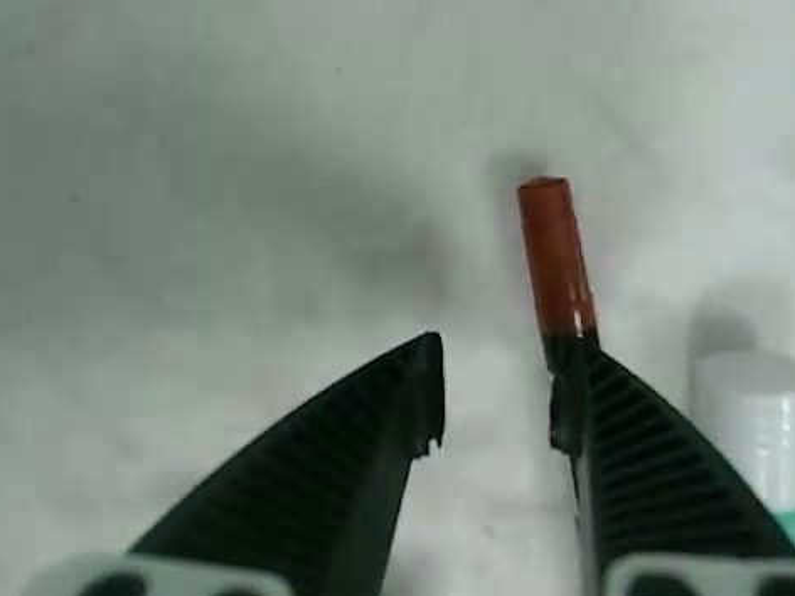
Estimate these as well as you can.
**How long is the brown cap, as best you can tell? Roughly is fine. Use a full sentence.**
In real life, the brown cap is about 1 in long.

